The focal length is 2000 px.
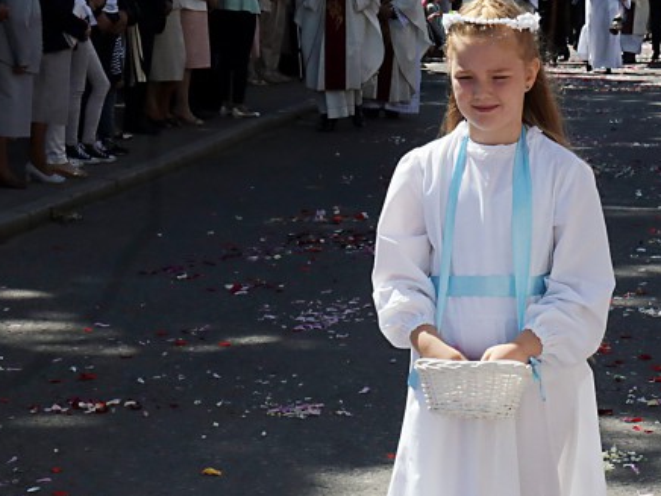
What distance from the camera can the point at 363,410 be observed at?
816cm

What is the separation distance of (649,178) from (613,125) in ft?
14.9

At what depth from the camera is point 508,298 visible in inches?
183

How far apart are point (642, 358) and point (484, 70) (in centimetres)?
469

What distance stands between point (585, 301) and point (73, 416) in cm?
388

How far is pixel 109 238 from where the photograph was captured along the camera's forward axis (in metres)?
12.8

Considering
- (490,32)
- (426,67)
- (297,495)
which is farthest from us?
(426,67)

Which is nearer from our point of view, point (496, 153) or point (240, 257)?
point (496, 153)

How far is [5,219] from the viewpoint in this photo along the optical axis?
1285cm

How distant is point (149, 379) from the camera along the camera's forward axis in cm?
872

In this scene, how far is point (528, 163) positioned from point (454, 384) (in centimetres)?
61

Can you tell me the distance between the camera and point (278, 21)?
2500 centimetres

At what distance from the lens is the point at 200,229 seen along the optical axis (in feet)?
43.5

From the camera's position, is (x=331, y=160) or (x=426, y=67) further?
(x=426, y=67)

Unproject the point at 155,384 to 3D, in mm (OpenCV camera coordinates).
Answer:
(-747, 584, 8626)

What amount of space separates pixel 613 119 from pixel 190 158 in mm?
6028

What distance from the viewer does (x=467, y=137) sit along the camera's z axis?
4739mm

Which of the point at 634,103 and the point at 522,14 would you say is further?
the point at 634,103

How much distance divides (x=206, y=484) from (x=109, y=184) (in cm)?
796

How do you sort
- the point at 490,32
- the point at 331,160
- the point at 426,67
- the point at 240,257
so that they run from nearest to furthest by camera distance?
the point at 490,32 → the point at 240,257 → the point at 331,160 → the point at 426,67

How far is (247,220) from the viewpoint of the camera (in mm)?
13667

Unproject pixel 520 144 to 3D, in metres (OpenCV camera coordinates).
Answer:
(0.45, -0.24, 4.73)

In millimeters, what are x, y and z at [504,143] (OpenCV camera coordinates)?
(408, -246, 4709)
